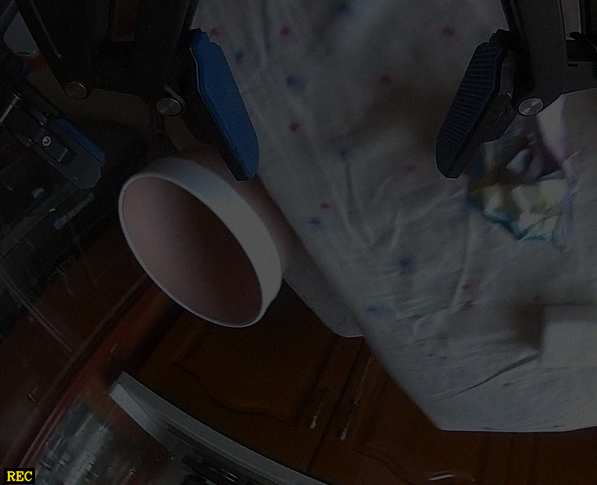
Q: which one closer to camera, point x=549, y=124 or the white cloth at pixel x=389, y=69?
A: point x=549, y=124
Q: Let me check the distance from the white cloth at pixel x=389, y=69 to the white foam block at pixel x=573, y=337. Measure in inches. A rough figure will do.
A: about 9 inches
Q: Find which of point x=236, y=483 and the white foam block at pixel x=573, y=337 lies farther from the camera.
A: point x=236, y=483
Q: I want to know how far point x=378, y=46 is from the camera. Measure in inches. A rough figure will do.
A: about 7 inches
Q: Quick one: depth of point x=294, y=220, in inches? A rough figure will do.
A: about 11 inches
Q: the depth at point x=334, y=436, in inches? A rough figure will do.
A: about 26 inches
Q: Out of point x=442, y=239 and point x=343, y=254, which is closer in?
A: point x=442, y=239
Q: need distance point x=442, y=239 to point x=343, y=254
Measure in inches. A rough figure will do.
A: about 3 inches
